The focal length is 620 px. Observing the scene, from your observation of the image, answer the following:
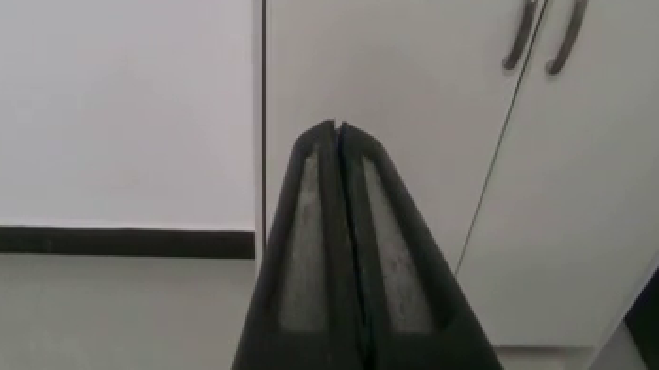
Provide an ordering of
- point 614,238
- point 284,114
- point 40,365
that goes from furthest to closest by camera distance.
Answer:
point 40,365 > point 614,238 > point 284,114

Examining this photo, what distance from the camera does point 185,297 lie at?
1204 millimetres

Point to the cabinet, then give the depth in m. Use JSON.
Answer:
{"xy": [518, 87], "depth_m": 0.669}

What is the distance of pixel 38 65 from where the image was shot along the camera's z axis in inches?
37.13

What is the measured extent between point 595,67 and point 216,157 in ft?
2.172

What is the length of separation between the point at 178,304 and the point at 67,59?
0.514 metres

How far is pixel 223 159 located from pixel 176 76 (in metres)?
0.192

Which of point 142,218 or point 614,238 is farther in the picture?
point 142,218

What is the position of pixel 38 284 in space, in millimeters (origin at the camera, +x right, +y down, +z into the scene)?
(-579, 196, 1184)

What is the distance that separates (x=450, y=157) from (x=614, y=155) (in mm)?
197

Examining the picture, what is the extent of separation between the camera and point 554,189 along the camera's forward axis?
0.786 metres

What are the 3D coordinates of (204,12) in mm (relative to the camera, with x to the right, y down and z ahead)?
(-188, -259, 903)

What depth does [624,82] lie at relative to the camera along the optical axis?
67.5 cm

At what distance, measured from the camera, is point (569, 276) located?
0.916 m

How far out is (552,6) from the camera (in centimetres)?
60.2

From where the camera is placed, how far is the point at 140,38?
3.038 ft

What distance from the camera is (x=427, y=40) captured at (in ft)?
2.014

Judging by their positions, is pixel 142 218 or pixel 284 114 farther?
pixel 142 218
